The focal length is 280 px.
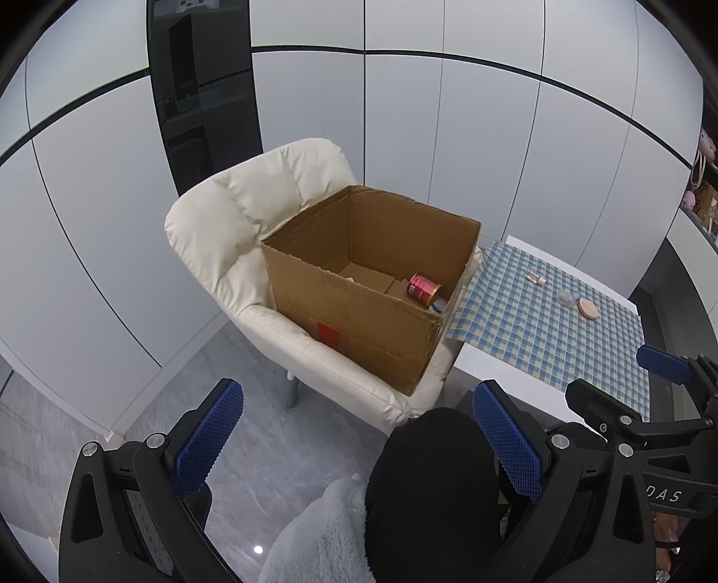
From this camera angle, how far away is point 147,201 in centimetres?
59.6

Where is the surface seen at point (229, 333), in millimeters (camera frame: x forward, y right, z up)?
(1080, -540, -127)

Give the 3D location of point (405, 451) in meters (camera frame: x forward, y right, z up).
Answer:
(0.292, 0.057, -0.175)

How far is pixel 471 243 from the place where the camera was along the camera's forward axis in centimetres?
51.0

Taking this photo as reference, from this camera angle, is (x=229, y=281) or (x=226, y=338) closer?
(x=229, y=281)

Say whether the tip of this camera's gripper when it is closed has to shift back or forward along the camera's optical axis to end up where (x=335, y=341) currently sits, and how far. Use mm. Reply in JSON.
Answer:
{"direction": "forward", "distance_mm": 346}

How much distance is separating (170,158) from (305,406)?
91.1 centimetres

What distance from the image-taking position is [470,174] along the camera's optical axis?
1243 millimetres

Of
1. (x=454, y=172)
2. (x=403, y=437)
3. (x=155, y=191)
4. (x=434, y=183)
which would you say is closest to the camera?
(x=403, y=437)

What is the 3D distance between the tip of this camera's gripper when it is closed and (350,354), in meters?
0.357

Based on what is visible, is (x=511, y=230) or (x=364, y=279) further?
(x=511, y=230)

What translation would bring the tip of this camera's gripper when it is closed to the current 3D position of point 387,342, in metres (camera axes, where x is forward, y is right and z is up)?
(0.271, 0.045, -0.022)

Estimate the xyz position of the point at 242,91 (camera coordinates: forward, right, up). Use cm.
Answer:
(67.4, -39.0, 72.3)

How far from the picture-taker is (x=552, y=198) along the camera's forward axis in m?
1.051

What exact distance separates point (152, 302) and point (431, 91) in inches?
59.56

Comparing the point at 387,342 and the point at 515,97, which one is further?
the point at 515,97

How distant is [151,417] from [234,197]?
2.984 ft

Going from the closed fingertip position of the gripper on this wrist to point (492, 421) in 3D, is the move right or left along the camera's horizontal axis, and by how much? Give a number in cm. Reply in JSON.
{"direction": "right", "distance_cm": 5.2}

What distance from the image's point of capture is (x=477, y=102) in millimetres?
954

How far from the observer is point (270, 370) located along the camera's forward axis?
971 millimetres

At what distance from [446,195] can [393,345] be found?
1286 millimetres

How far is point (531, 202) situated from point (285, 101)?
4.054ft

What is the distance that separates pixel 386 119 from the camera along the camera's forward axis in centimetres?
126.9

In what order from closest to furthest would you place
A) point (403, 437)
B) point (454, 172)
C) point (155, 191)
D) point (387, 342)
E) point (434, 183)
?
point (403, 437), point (387, 342), point (155, 191), point (454, 172), point (434, 183)

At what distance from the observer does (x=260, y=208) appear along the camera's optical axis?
21.63 inches

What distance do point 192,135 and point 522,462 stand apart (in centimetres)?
97.0

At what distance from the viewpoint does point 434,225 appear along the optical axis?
532mm
